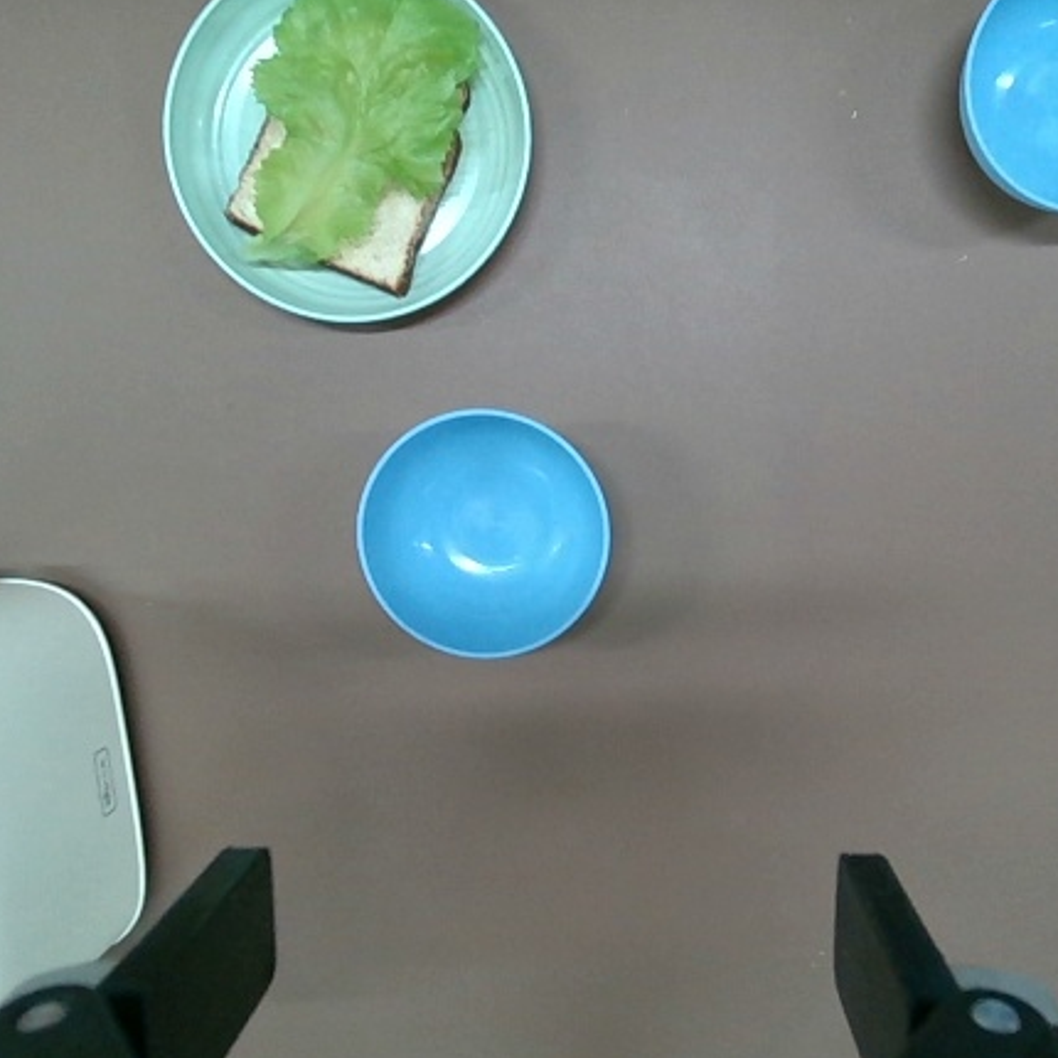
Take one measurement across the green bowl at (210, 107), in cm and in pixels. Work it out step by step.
Actual size: about 20.4 cm
Edges: (214, 0), (481, 267)
Size in the image = sqrt((481 - 214)^2 + (267 - 0)^2) = 378 px
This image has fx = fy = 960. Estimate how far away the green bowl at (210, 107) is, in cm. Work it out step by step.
Depth = focal length * actual size / size in the image = 960 * 20.4 / 378 = 51.8 cm
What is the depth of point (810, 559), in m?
0.565
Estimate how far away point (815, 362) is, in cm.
55.1
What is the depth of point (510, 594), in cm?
54.5
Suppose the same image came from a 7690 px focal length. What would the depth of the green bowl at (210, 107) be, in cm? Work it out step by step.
Depth = focal length * actual size / size in the image = 7690 * 20.4 / 378 = 415.0 cm
